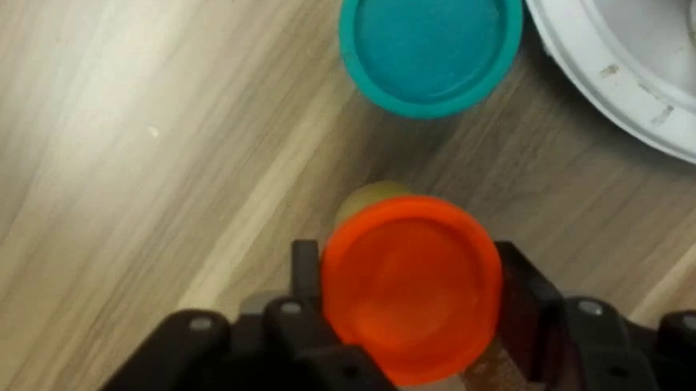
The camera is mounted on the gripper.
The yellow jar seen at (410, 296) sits 15.8 cm from the camera.
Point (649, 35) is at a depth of 22.4 cm.
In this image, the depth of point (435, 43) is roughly 17.2 cm.
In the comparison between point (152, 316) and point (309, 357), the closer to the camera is point (309, 357).
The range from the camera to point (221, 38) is 21.3 cm.
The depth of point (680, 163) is 24.3 cm.
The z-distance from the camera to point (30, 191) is 22.3 cm.
